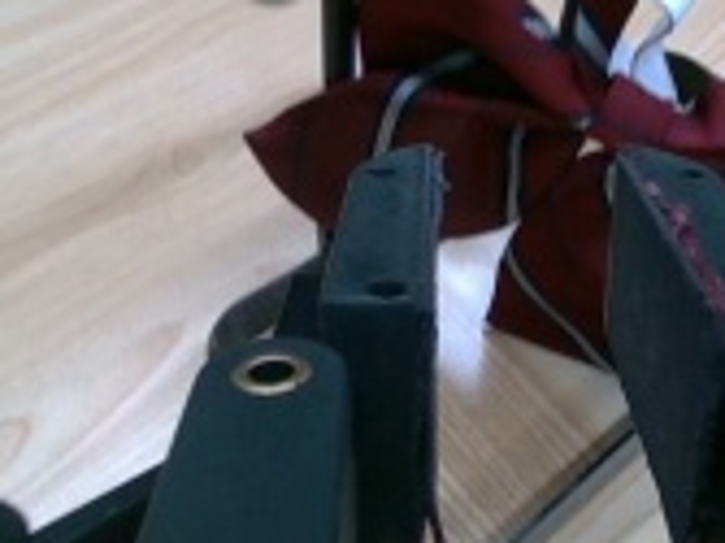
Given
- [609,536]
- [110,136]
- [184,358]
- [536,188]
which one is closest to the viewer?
[536,188]

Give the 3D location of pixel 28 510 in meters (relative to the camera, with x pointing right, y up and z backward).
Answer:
(-0.088, -0.063, -0.266)

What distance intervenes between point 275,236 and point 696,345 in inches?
9.75

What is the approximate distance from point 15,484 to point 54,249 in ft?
0.259

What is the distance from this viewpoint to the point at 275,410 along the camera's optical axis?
67mm

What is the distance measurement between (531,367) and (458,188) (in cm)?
6.8

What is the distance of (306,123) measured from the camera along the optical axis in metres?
0.228

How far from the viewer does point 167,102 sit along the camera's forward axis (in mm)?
353

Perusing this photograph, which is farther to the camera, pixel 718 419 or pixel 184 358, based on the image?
pixel 184 358

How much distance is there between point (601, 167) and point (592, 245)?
0.023 meters

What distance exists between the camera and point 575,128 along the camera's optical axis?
0.659 ft

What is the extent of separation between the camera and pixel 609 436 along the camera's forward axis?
26.5cm

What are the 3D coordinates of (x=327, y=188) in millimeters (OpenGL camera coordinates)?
(-8, 21, -241)

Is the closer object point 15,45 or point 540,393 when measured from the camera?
point 540,393

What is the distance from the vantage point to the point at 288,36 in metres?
0.373

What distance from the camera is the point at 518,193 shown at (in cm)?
23.1

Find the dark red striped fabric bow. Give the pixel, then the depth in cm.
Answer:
(557, 145), 21.3 cm

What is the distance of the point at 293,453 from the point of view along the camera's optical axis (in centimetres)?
6.3
